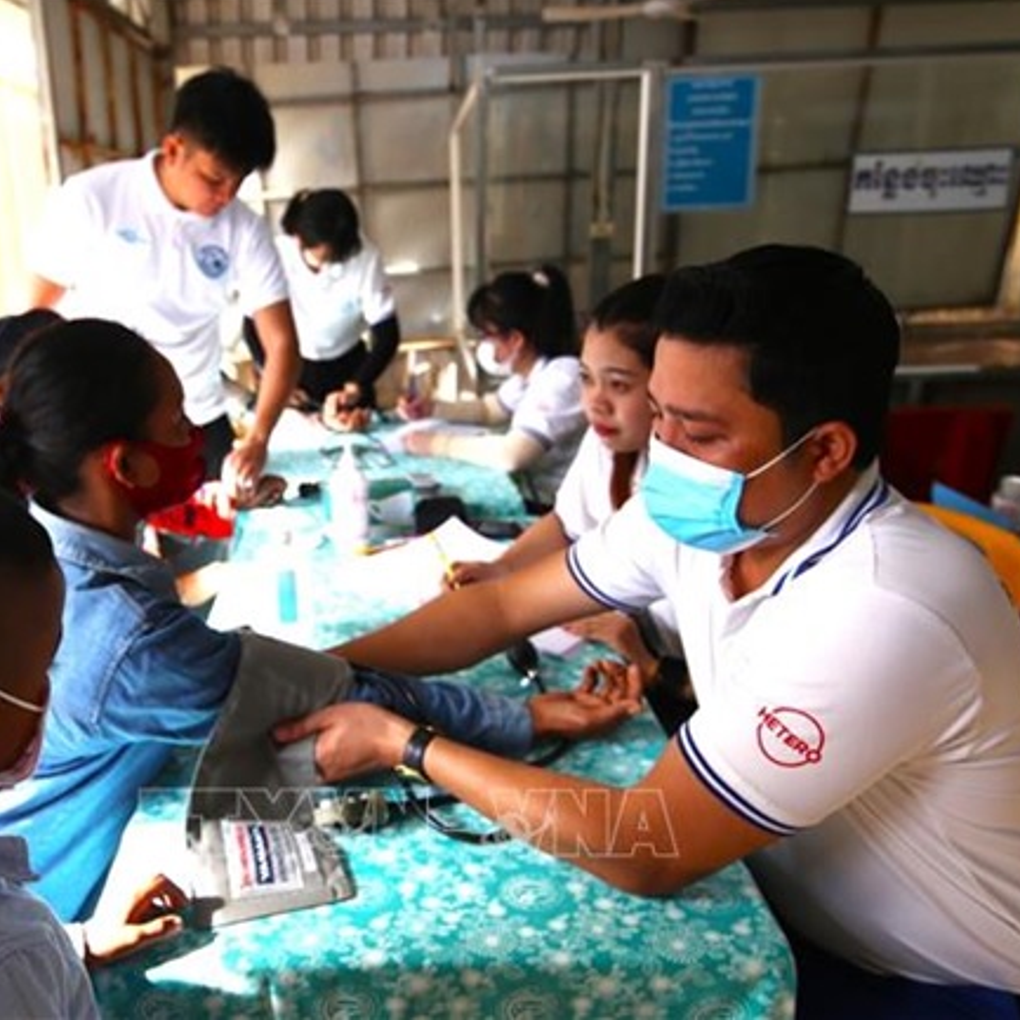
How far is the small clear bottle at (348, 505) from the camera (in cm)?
207.8
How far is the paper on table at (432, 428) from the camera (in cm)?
306.4
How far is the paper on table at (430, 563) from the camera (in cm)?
187.9
